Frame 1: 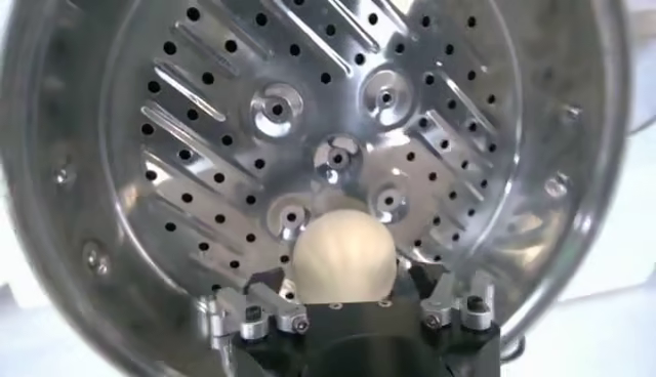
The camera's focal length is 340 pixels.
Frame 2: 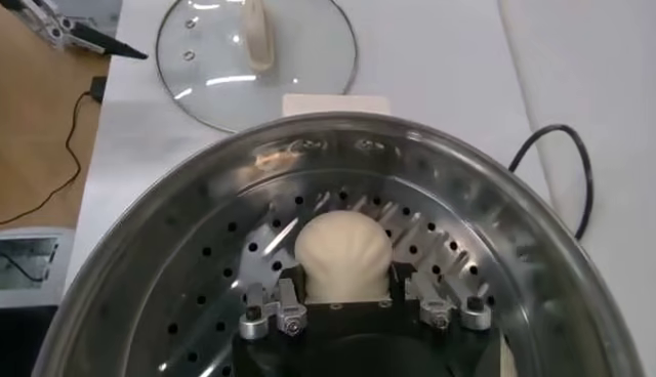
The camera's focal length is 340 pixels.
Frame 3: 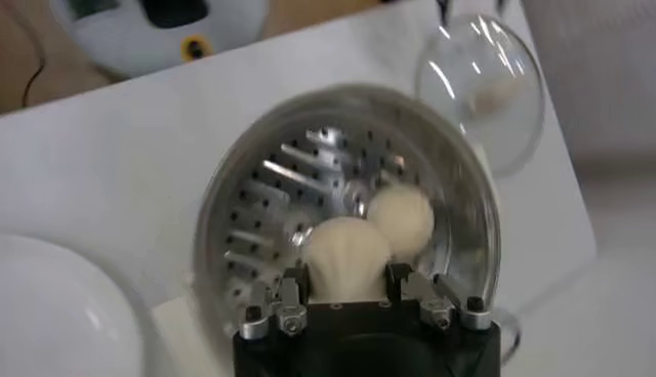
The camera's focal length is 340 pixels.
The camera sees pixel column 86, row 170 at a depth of 417 mm.
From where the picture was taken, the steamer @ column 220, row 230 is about 328 mm away.
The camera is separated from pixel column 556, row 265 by 668 mm.
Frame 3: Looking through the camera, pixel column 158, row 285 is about 446 mm away.
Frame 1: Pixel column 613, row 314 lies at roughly 494 mm from the camera.
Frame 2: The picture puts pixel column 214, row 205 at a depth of 236 mm.
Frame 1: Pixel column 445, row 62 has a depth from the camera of 226 mm.
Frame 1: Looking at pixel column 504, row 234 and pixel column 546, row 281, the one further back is pixel column 504, row 234.
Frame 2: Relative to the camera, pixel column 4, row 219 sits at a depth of 1053 mm.
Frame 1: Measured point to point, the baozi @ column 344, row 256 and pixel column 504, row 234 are 131 mm apart.
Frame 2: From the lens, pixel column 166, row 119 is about 441 mm away.
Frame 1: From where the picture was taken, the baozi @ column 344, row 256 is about 221 mm away.
